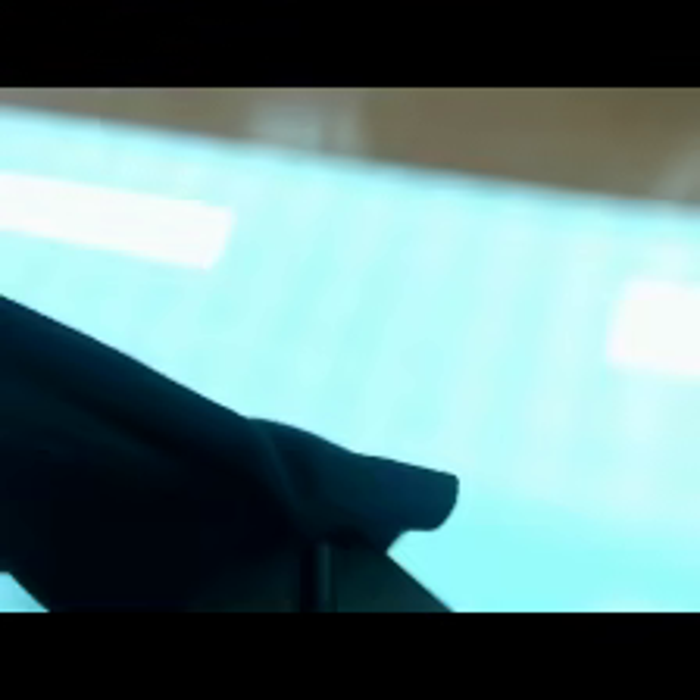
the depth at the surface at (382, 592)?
Around 140 millimeters
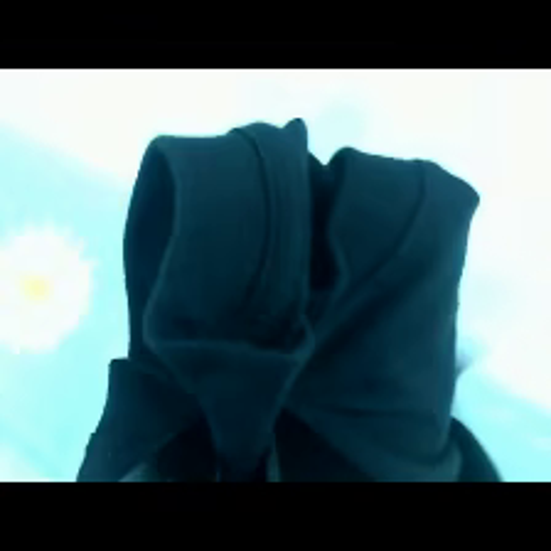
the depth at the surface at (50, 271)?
Around 533 millimeters
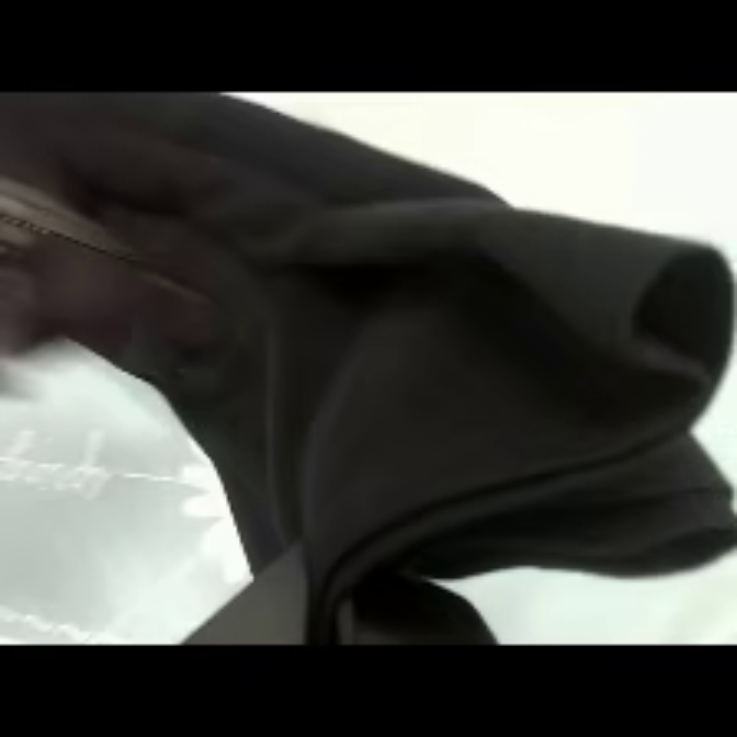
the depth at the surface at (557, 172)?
Around 359 millimeters
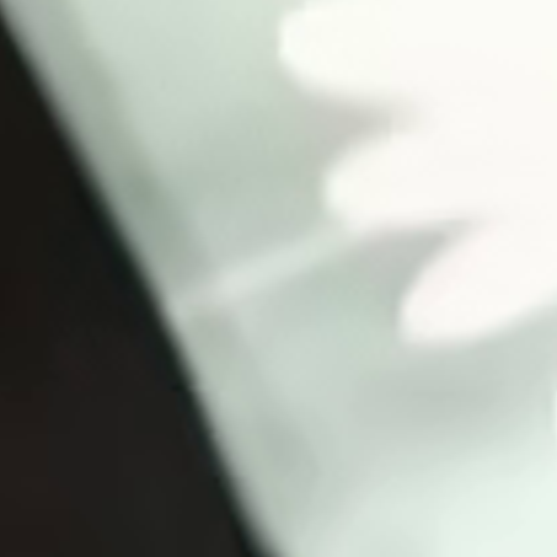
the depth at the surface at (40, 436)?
Around 251 millimeters
